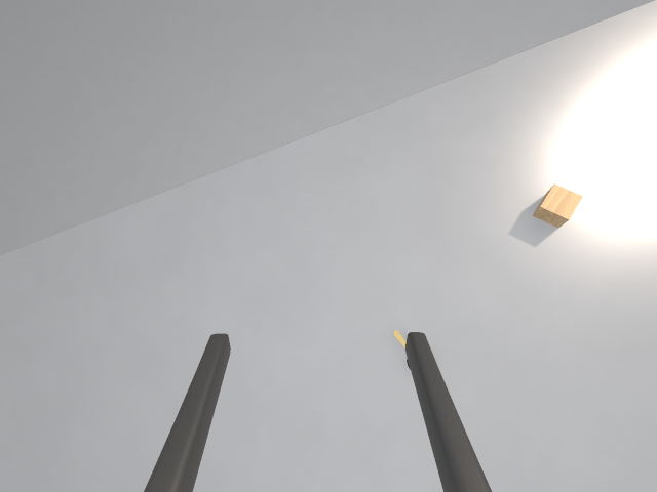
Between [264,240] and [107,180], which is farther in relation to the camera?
[107,180]

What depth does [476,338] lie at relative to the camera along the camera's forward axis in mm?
346

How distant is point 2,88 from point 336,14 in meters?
1.78

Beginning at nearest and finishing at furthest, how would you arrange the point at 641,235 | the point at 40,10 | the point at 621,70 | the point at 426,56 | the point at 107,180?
the point at 641,235
the point at 621,70
the point at 426,56
the point at 107,180
the point at 40,10

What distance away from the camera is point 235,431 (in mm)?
380

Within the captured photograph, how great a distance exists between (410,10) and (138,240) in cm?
138.1

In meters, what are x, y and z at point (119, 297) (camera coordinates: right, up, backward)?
(-0.268, -0.066, -0.457)

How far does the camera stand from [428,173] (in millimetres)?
399

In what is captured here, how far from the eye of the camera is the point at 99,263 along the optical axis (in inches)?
18.84

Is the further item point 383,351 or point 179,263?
point 179,263

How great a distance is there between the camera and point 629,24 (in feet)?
1.27

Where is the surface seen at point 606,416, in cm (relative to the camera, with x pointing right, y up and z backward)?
(23.8, -14.7, -30.7)

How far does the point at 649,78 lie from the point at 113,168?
5.633 ft

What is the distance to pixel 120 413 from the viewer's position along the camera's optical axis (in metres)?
0.42

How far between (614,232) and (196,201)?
0.46 meters

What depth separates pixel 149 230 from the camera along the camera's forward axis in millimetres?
472

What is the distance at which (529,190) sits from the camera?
1.208 feet
